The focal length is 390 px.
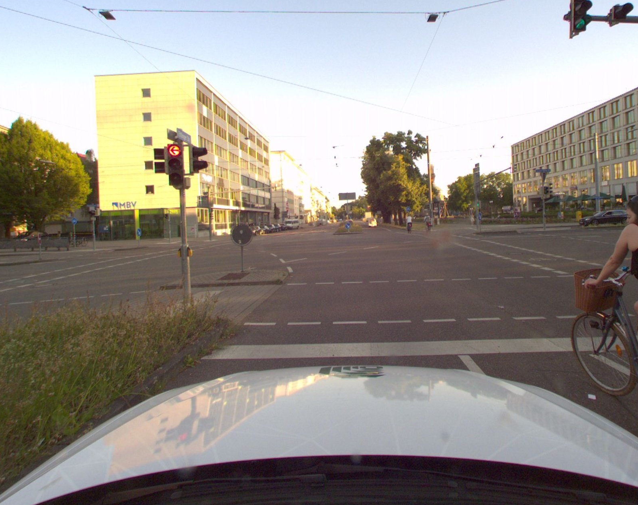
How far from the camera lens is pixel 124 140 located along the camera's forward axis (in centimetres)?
5450

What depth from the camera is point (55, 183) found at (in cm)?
4951

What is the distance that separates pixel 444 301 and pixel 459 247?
11520 millimetres

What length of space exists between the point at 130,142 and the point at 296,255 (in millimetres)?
46745

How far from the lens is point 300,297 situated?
322 inches

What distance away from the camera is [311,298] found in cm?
806

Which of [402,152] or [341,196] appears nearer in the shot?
[341,196]

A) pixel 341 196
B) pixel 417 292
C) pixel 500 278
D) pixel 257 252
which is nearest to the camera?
pixel 417 292

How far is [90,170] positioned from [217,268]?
79172mm

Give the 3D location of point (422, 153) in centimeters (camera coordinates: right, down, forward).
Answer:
(1802, -1667, 6476)

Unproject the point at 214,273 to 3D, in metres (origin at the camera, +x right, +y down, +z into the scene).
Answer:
(-3.13, 0.59, 12.29)

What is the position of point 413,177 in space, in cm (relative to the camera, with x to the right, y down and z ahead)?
(1489, -1143, 5877)

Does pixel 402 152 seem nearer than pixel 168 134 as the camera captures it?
No

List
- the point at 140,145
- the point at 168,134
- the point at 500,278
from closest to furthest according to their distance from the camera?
the point at 168,134, the point at 500,278, the point at 140,145

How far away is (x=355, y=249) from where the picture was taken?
770 inches

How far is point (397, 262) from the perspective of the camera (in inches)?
534

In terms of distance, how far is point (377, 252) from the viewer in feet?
58.4

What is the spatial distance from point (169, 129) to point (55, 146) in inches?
2137

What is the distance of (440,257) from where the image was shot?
48.4 feet

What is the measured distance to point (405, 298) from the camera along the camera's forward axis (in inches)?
302

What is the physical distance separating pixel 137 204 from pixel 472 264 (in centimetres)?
5246

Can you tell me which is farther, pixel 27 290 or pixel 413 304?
pixel 27 290

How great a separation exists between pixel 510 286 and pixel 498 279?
947mm
